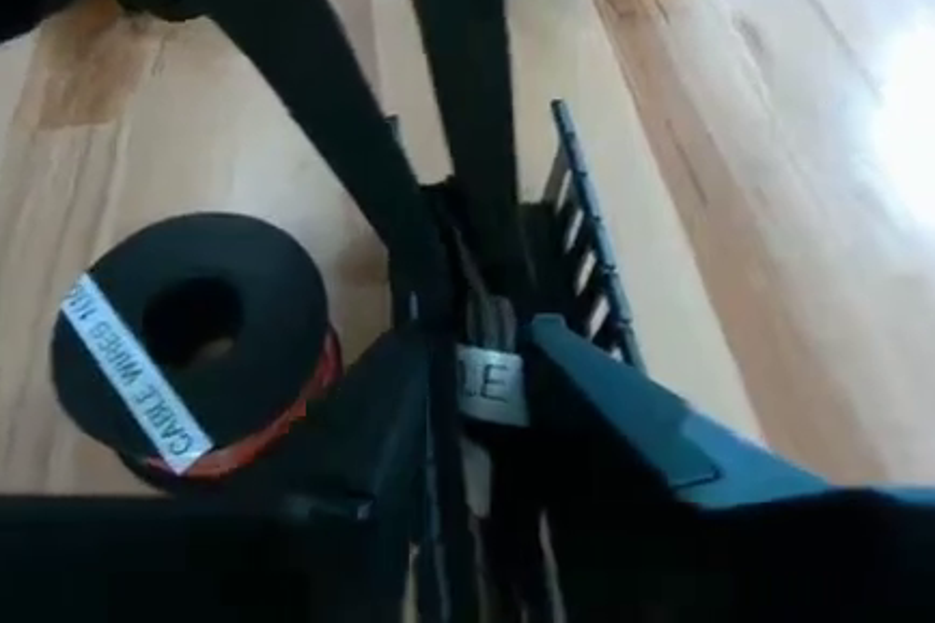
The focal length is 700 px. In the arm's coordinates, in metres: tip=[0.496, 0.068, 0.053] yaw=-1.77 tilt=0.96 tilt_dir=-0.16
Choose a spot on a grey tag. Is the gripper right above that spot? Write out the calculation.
Grey tag: at (479, 382)
Spot straight below the gripper: (492, 355)
Gap right in the picture ≈ -0.002 m
Gap up in the picture ≈ -0.005 m
Picture right, in the arm's axes = (cos(yaw), sin(yaw)) = (cos(-1.77), sin(-1.77)) = (-0.198, -0.980)
Picture up, in the arm's axes = (-sin(yaw), cos(yaw)) = (0.980, -0.198)
Move = gap right × picture right + gap up × picture up = -0.002 × (-0.198, -0.980) + (-0.005) × (0.980, -0.198) = (-0.005, 0.003) m
New position = tip + move = (0.496, 0.068) + (-0.005, 0.003) = (0.491, 0.071) m
Distance to move = √((-0.005)² + 0.003²) = 0.006 m
Lined up (within 0.02 m)? 0.006 < 0.02, so yes
